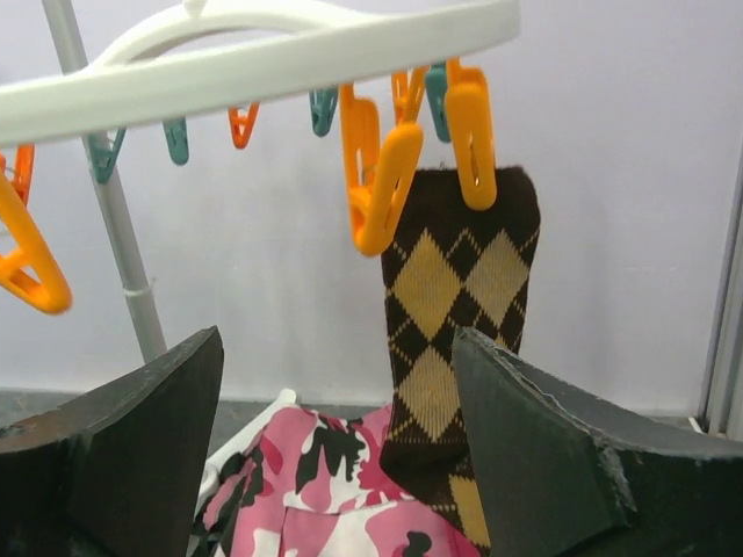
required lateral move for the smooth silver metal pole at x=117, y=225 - Left.
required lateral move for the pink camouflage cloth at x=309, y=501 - Left.
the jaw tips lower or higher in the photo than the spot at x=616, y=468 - Higher.
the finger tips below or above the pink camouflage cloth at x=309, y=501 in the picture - Above.
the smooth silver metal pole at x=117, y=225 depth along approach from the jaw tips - 22.8 cm.
